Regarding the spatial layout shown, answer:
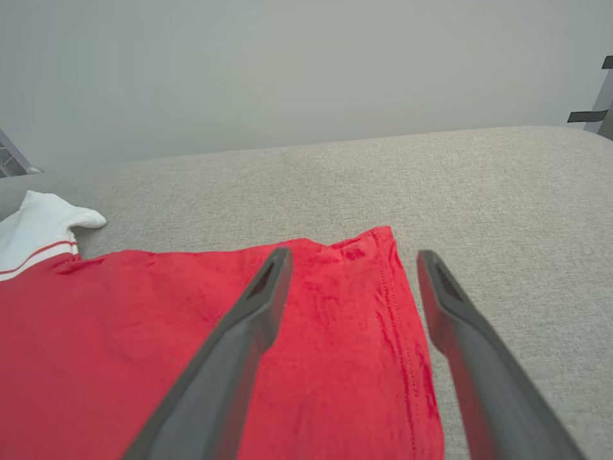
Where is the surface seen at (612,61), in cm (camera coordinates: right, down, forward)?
(45.2, -25.1, 40.1)

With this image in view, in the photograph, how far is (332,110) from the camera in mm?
522

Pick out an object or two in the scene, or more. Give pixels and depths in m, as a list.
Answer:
- hem (404,319): 0.175 m

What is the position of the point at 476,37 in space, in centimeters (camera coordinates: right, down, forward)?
(23.8, -27.3, 41.2)

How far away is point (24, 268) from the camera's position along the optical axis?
0.27 meters

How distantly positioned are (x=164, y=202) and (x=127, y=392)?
0.18 metres

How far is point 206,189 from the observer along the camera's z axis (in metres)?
0.32

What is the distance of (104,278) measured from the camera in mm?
238

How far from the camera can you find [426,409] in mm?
146

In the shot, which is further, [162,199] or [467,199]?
[162,199]

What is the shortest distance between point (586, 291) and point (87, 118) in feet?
2.50

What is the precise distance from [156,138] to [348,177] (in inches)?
18.41

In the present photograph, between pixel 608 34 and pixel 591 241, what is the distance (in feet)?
1.30

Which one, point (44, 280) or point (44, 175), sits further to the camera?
point (44, 175)

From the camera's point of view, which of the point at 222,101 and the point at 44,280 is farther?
the point at 222,101

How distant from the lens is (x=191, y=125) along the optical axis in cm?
58.5

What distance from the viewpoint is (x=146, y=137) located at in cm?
62.0

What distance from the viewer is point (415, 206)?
25.6cm
